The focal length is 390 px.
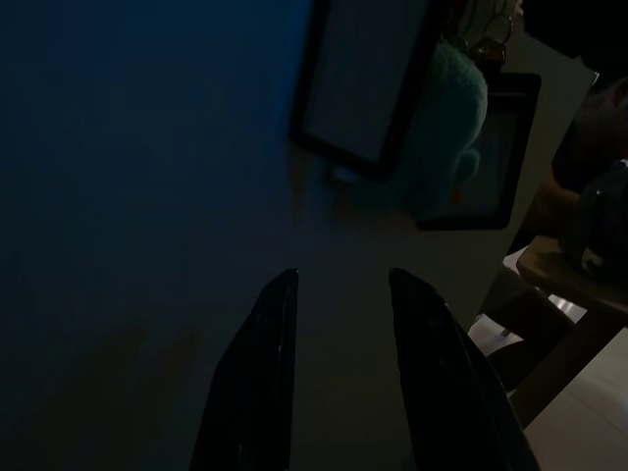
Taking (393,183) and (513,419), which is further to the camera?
(393,183)

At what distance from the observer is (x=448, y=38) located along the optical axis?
0.215 meters

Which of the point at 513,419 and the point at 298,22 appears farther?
the point at 298,22

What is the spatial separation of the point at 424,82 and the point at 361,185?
62 millimetres

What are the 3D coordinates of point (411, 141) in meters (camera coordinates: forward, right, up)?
(0.208, 0.052, 0.050)

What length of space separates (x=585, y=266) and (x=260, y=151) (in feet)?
1.492

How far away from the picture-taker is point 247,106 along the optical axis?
0.182 m

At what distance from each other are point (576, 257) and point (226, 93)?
48.2cm

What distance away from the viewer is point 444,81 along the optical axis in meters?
0.196

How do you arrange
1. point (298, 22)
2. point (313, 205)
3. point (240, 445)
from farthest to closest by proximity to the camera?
point (313, 205), point (298, 22), point (240, 445)

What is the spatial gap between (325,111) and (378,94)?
27 mm

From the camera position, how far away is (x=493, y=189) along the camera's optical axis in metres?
0.262

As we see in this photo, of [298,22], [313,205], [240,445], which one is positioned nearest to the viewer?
[240,445]

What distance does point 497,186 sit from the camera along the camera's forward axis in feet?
0.859

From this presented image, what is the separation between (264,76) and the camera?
0.592 feet

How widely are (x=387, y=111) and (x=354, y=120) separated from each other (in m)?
0.016

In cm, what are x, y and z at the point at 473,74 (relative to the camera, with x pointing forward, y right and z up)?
(20.0, 8.3, 8.3)

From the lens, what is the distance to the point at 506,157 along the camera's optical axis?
0.833 ft

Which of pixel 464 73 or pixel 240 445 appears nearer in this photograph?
pixel 240 445

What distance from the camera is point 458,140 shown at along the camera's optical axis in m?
0.206

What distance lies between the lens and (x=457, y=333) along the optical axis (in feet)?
0.257

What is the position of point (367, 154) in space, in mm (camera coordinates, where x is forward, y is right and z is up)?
(201, 28, 42)

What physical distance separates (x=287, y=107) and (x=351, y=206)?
0.077 m
